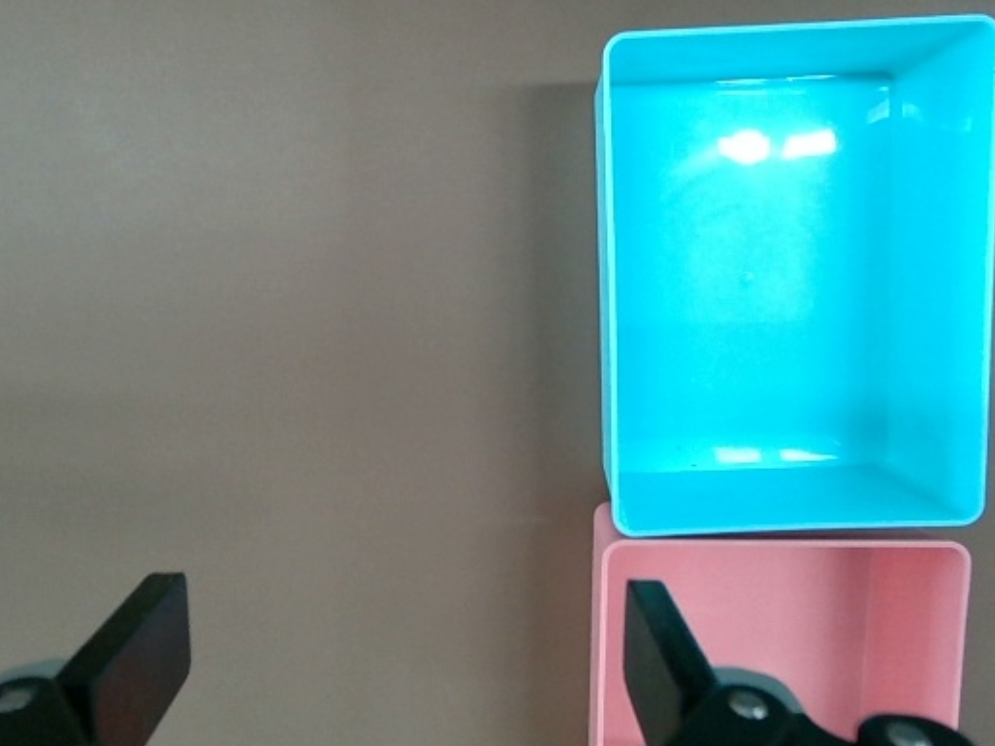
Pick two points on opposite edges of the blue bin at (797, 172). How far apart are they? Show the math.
Real size: about 32.1 cm
Opposite edges: (798, 25), (809, 526)
Apparent size = sqrt((809 - 798)^2 + (526 - 25)^2) = 501 px
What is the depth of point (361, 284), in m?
0.574
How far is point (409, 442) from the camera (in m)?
0.586
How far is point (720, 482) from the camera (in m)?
0.560
